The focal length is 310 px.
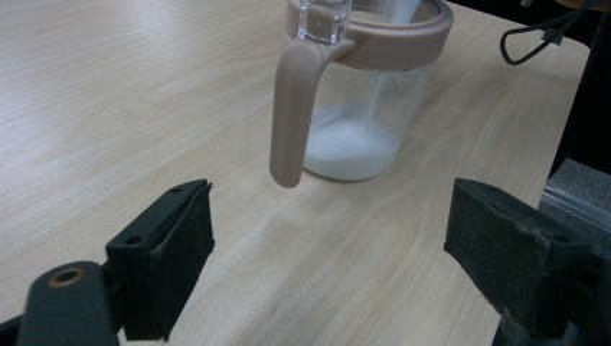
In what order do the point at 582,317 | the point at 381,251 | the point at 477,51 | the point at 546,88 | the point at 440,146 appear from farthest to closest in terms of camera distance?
the point at 477,51 → the point at 546,88 → the point at 440,146 → the point at 381,251 → the point at 582,317

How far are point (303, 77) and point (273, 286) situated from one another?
0.10m

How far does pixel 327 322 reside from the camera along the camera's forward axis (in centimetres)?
13.8

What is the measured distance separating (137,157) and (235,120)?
0.07 m

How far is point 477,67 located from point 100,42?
370 millimetres

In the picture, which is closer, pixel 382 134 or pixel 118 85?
pixel 382 134

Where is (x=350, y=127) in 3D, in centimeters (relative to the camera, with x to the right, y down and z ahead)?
(2.4, -2.4, 16.7)

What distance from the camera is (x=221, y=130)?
0.22 meters

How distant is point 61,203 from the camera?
167 mm

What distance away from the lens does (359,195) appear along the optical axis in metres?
0.19

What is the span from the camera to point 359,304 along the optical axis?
0.475 ft

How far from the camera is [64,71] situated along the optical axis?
0.25 meters

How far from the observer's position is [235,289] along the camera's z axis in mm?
145

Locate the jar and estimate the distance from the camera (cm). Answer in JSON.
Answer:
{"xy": [365, 108], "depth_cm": 15.9}

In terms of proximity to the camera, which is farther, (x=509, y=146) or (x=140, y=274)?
(x=509, y=146)

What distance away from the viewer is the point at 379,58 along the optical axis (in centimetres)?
13.2

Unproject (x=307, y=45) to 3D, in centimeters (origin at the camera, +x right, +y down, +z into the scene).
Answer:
(0.1, -4.9, 12.0)

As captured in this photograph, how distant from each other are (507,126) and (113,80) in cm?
32.2
